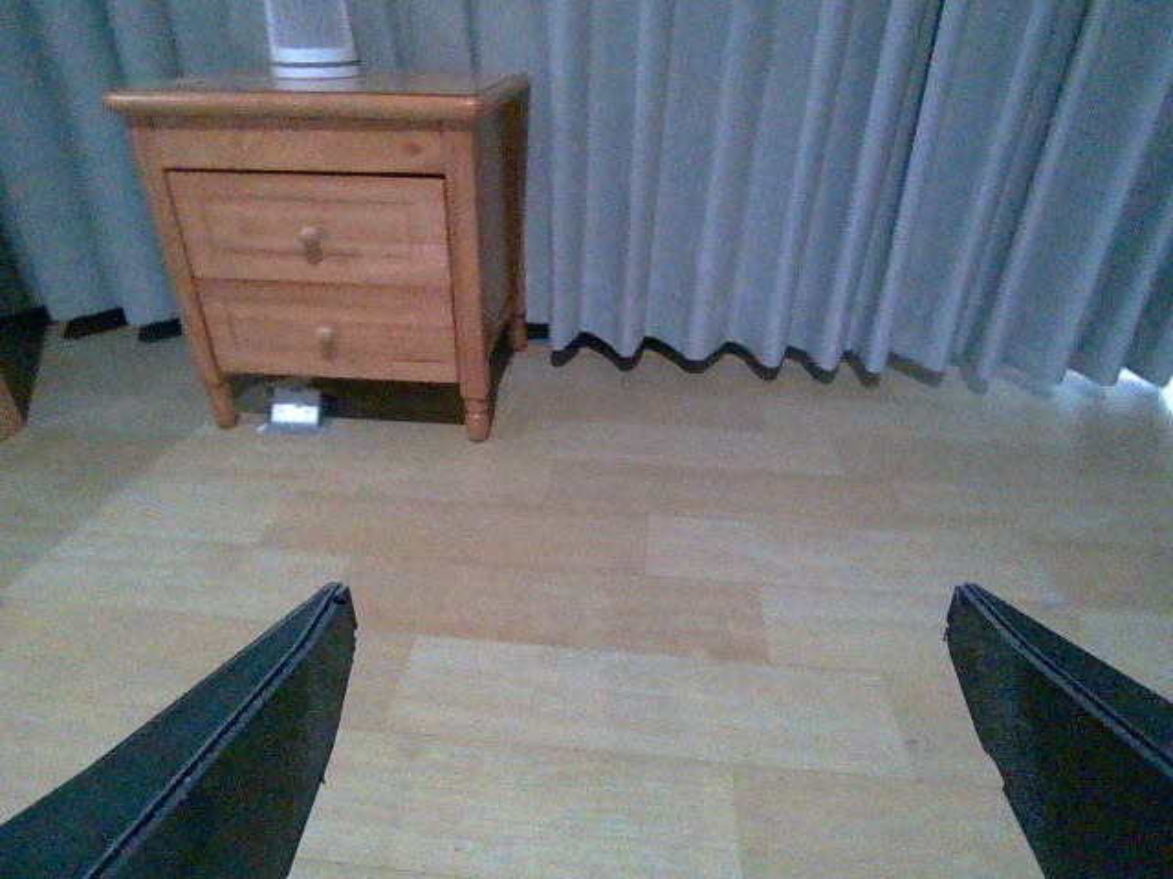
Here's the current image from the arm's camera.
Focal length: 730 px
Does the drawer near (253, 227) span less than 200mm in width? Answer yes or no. yes
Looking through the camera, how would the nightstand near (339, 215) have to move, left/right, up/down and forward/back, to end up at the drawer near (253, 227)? left by 122mm, down by 11mm, forward by 17mm
